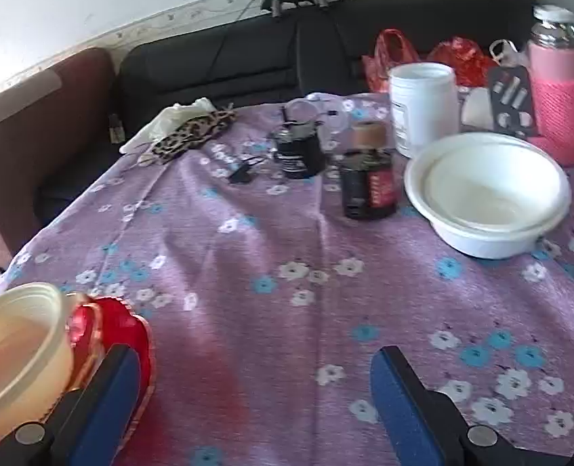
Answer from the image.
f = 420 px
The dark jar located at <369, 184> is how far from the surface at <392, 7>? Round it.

1.27 m

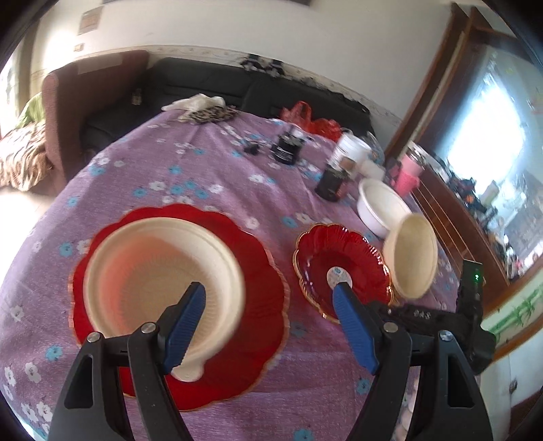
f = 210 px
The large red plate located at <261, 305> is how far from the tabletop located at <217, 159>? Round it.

0.31 m

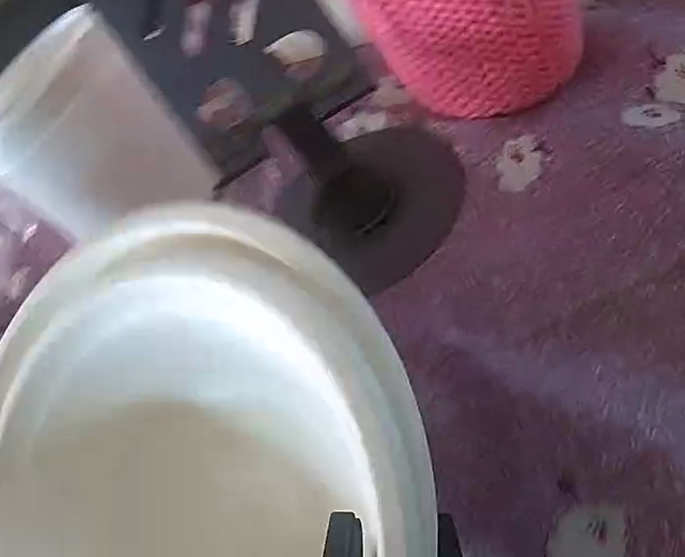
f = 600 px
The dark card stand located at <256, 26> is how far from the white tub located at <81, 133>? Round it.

0.10 m

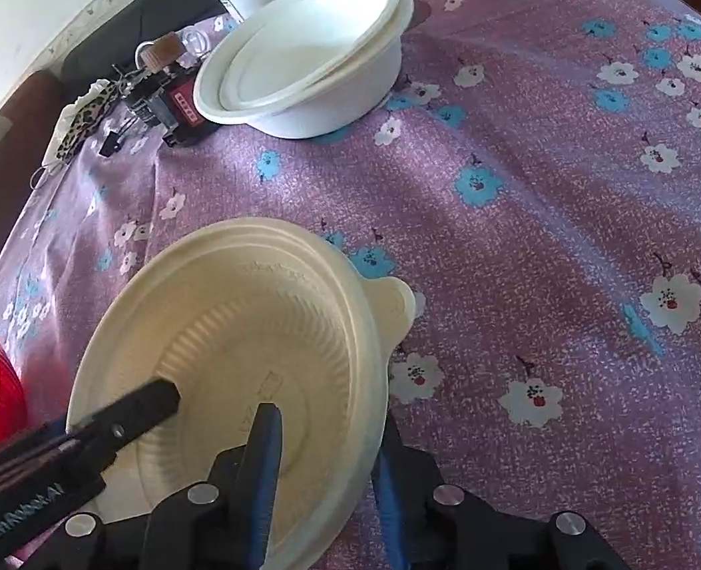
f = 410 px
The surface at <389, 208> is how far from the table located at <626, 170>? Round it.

0.12 m

